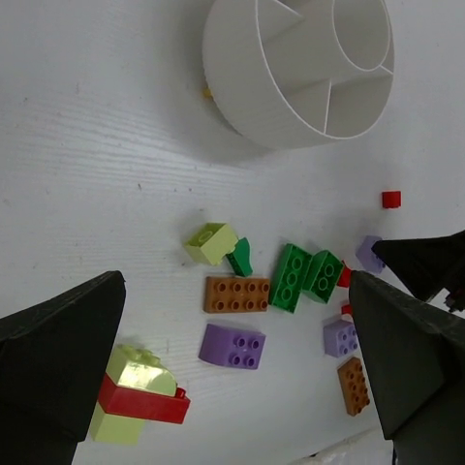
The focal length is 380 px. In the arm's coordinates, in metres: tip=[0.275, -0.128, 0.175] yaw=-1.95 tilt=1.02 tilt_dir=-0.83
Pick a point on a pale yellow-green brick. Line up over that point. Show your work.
Pale yellow-green brick: at (214, 241)
Going straight down, the gripper lands at: (114, 257)
Offset right in the picture: about 0.070 m
Offset up in the picture: about 0.011 m
Picture right, in the arm's axes = (cos(yaw), sin(yaw)) = (cos(-1.95), sin(-1.95)) = (-0.370, -0.929)
Picture up, in the arm's axes = (-sin(yaw), cos(yaw)) = (0.929, -0.370)
Move = offset right * picture right + offset up * picture up = 0.070 * (-0.370, -0.929) + 0.011 * (0.929, -0.370) = (-0.016, -0.069) m
Target = tip + move = (0.275, -0.128) + (-0.016, -0.069) = (0.259, -0.197) m
Length of the move = sqrt((-0.016)^2 + (-0.069)^2) = 0.071 m
Lined up before moving (within 0.02 m)? 0.071 >= 0.02, so no
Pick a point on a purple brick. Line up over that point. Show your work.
Purple brick: at (232, 348)
Going straight down, the gripper lands at: (114, 257)
Offset right in the picture: about 0.096 m
Offset up in the picture: about -0.084 m
Picture right, in the arm's axes = (cos(yaw), sin(yaw)) = (cos(-1.95), sin(-1.95)) = (-0.370, -0.929)
Picture up, in the arm's axes = (-sin(yaw), cos(yaw)) = (0.929, -0.370)
Move = offset right * picture right + offset up * picture up = 0.096 * (-0.370, -0.929) + (-0.084) * (0.929, -0.370) = (-0.114, -0.058) m
Target = tip + move = (0.275, -0.128) + (-0.114, -0.058) = (0.161, -0.186) m
Length of the move = sqrt((-0.114)^2 + (-0.058)^2) = 0.128 m
Lined up before moving (within 0.02 m)? 0.128 >= 0.02, so no
